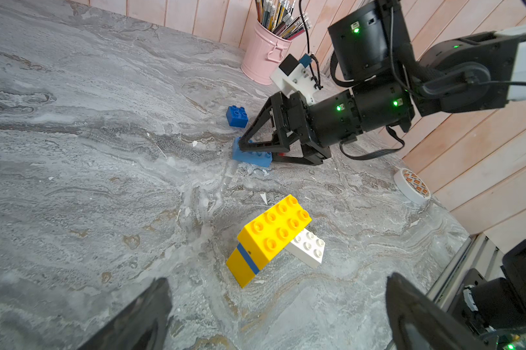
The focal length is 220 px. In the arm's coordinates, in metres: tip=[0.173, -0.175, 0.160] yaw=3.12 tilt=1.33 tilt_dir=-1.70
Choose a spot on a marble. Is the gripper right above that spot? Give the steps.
Marble: pixel (197, 233)
Where the gripper would land: (204, 349)
Gap right in the picture ≈ -0.032 m
Gap up in the picture ≈ 0.093 m
Picture right, in the arm's axes = (cos(yaw), sin(yaw)) = (cos(3.12), sin(3.12)) = (-1.000, 0.022)
Picture up, in the arm's axes = (-sin(yaw), cos(yaw)) = (-0.022, -1.000)
Move = gap right × picture right + gap up × picture up = -0.032 × (-1.000, 0.022) + 0.093 × (-0.022, -1.000) = (0.030, -0.094) m
Goal = tip + move = (0.173, -0.175) + (0.030, -0.094) = (0.203, -0.269) m
Length of the move = √(0.030² + (-0.094)²) = 0.099 m
Lined up (within 0.02 m)? 0.099 ≥ 0.02, so no
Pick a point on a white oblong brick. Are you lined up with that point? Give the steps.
White oblong brick: pixel (309, 247)
Where the gripper would land: (204, 349)
Gap right in the picture ≈ 0.102 m
Gap up in the picture ≈ 0.098 m
Picture right, in the arm's axes = (cos(yaw), sin(yaw)) = (cos(3.12), sin(3.12)) = (-1.000, 0.022)
Picture up, in the arm's axes = (-sin(yaw), cos(yaw)) = (-0.022, -1.000)
Move = gap right × picture right + gap up × picture up = 0.102 × (-1.000, 0.022) + 0.098 × (-0.022, -1.000) = (-0.104, -0.096) m
Goal = tip + move = (0.173, -0.175) + (-0.104, -0.096) = (0.069, -0.271) m
Length of the move = √((-0.104)² + (-0.096)²) = 0.142 m
Lined up (within 0.02 m)? 0.142 ≥ 0.02, so no
